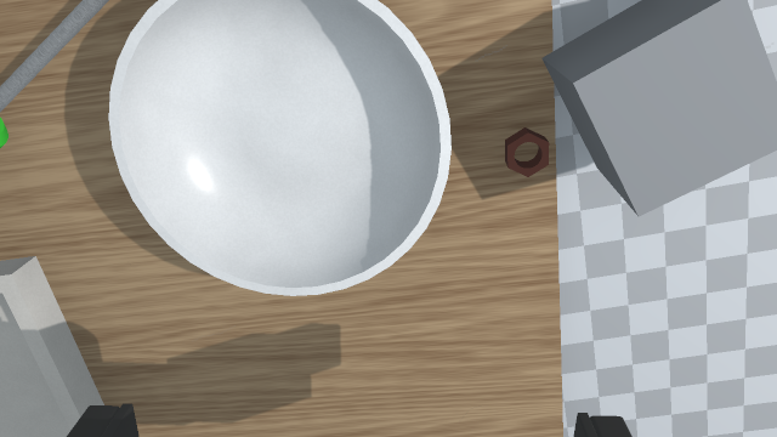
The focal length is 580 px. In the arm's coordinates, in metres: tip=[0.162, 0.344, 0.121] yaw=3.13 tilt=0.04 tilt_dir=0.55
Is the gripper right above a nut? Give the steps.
Nut: pixel (532, 164)
Where the gripper would land: (378, 273)
Error right in the picture ≈ 0.050 m
Error up in the picture ≈ 0.044 m
Picture right, in the arm's axes = (cos(yaw), sin(yaw)) = (cos(3.13), sin(3.13)) = (-1.000, 0.012)
Picture up, in the arm's axes = (-sin(yaw), cos(yaw)) = (-0.012, -1.000)
Move = error right × picture right + error up × picture up = 0.050 × (-1.000, 0.012) + 0.044 × (-0.012, -1.000) = (-0.051, -0.043) m
New position = tip + move = (0.162, 0.344) + (-0.051, -0.043) = (0.111, 0.301) m
Distance to move = √((-0.051)² + (-0.043)²) = 0.067 m
Lined up (within 0.02 m)? 0.067 ≥ 0.02, so no
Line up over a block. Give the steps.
Block: pixel (669, 96)
Where the gripper would land: (378, 273)
Error right in the picture ≈ 0.074 m
Error up in the picture ≈ 0.074 m
Picture right, in the arm's axes = (cos(yaw), sin(yaw)) = (cos(3.13), sin(3.13)) = (-1.000, 0.012)
Picture up, in the arm's axes = (-sin(yaw), cos(yaw)) = (-0.012, -1.000)
Move = error right × picture right + error up × picture up = 0.074 × (-1.000, 0.012) + 0.074 × (-0.012, -1.000) = (-0.075, -0.073) m
New position = tip + move = (0.162, 0.344) + (-0.075, -0.073) = (0.087, 0.271) m
Distance to move = √((-0.075)² + (-0.073)²) = 0.105 m
Lined up to begin with (within 0.02 m)? 0.105 ≥ 0.02, so no
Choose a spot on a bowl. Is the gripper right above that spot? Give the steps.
Bowl: pixel (281, 137)
Where the gripper would land: (378, 273)
Error right in the picture ≈ -0.032 m
Error up in the picture ≈ 0.051 m
Picture right, in the arm's axes = (cos(yaw), sin(yaw)) = (cos(3.13), sin(3.13)) = (-1.000, 0.012)
Picture up, in the arm's axes = (-sin(yaw), cos(yaw)) = (-0.012, -1.000)
Move = error right × picture right + error up × picture up = -0.032 × (-1.000, 0.012) + 0.051 × (-0.012, -1.000) = (0.031, -0.051) m
New position = tip + move = (0.162, 0.344) + (0.031, -0.051) = (0.193, 0.293) m
Distance to move = √(0.031² + (-0.051)²) = 0.060 m
Lined up (within 0.02 m)? 0.060 ≥ 0.02, so no
